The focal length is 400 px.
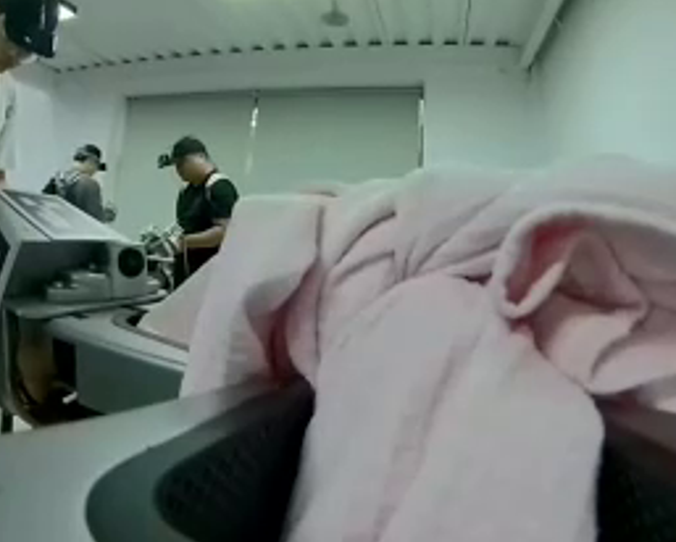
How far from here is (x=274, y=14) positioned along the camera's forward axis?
3091mm

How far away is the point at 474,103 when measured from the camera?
338.5 cm

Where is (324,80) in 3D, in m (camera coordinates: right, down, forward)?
(-0.189, -1.909, 3.748)

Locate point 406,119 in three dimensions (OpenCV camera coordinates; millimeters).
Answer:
(651, -1492, 3696)

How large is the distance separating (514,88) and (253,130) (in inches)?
109.09

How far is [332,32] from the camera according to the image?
336.0 centimetres

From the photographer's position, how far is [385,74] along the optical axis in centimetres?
357.9

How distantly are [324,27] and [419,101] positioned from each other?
46.53 inches

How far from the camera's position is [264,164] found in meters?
4.138

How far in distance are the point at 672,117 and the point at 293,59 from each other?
3639mm

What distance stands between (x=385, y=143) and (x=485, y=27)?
149.0 centimetres

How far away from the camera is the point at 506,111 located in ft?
10.836

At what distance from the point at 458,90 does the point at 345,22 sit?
1.513m

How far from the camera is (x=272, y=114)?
4069 mm

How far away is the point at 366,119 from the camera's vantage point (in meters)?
3.806

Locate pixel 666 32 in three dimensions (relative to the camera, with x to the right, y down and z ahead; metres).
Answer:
(1.321, -0.924, 1.059)

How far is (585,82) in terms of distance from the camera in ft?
6.641
